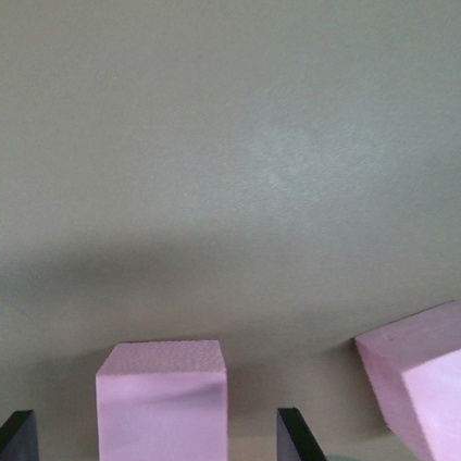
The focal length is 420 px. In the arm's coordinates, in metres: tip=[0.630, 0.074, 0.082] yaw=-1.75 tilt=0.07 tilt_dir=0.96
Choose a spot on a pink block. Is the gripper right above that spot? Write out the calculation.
Pink block: at (161, 420)
Spot straight below the gripper: (164, 389)
Gap right in the image: about -0.002 m
Gap up in the image: about -0.014 m
Image right, in the arm's axes = (cos(yaw), sin(yaw)) = (cos(-1.75), sin(-1.75)) = (-0.178, -0.984)
Image up, in the arm's axes = (-sin(yaw), cos(yaw)) = (0.984, -0.178)
Move = gap right * image right + gap up * image up = -0.002 * (-0.178, -0.984) + (-0.014) * (0.984, -0.178) = (-0.013, 0.004) m
Target = tip + move = (0.630, 0.074) + (-0.013, 0.004) = (0.617, 0.078) m
Distance to move = sqrt((-0.013)^2 + 0.004^2) = 0.014 m
Lined up (within 0.02 m)? 0.014 < 0.02, so yes
